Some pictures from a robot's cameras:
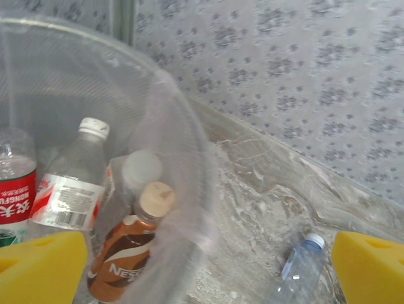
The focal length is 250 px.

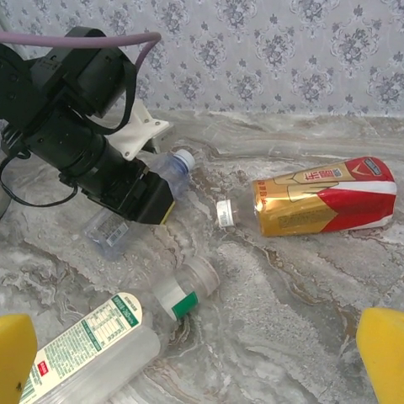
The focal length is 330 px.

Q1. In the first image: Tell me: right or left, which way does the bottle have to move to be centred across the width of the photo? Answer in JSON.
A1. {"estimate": "right"}

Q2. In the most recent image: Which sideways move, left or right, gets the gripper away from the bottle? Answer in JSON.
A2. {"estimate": "right"}

